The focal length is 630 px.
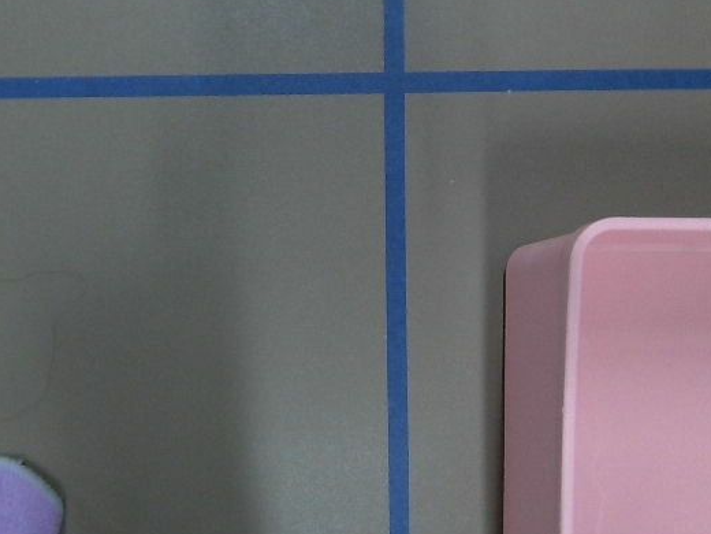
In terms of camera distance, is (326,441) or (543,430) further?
(326,441)

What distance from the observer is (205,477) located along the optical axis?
310 mm

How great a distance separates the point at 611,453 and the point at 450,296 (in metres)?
0.11

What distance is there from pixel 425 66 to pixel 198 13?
0.367ft

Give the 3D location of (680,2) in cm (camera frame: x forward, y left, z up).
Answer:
(31.4, -15.8, 12.9)

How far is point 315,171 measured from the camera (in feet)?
1.00

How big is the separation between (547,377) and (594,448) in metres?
0.10

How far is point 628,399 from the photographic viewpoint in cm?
31.7

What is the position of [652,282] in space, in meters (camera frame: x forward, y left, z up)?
(0.315, -0.145, -0.008)

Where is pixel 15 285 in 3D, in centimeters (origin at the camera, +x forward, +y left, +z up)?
(30.0, 16.5, -0.9)

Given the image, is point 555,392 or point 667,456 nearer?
point 555,392

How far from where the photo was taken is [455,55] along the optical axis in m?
0.31

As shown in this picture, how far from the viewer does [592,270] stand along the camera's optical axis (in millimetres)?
313

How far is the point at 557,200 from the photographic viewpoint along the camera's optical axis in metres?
0.31

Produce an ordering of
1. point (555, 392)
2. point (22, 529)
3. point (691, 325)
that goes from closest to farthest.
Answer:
1. point (555, 392)
2. point (22, 529)
3. point (691, 325)

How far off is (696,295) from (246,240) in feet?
0.73

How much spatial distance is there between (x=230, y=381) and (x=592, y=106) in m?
0.22

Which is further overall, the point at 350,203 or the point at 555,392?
the point at 350,203

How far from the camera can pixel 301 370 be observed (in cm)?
31.0

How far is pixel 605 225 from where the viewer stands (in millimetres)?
210

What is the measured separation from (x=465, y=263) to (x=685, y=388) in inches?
4.91

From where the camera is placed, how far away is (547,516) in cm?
23.4

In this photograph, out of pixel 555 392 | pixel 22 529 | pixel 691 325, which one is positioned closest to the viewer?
pixel 555 392
